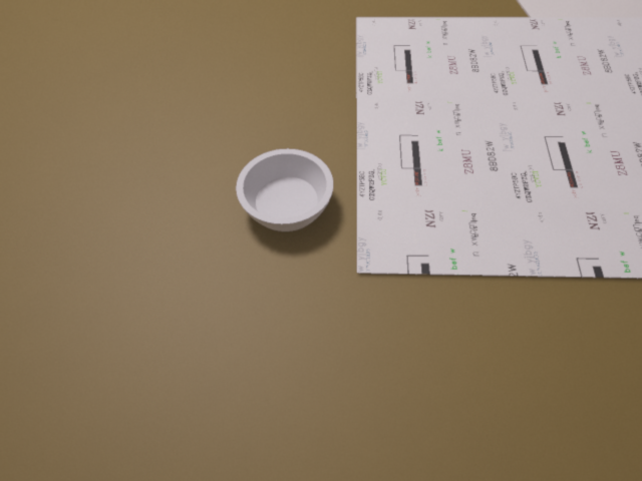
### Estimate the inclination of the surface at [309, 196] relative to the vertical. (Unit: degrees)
~90 deg

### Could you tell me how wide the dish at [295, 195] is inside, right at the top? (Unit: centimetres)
~4.4 cm

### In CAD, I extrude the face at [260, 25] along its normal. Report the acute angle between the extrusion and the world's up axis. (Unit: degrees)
~0 deg

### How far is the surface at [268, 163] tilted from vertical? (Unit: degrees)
~18 deg

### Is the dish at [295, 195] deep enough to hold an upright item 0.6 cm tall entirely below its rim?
yes

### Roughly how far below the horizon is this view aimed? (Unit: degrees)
~56 deg

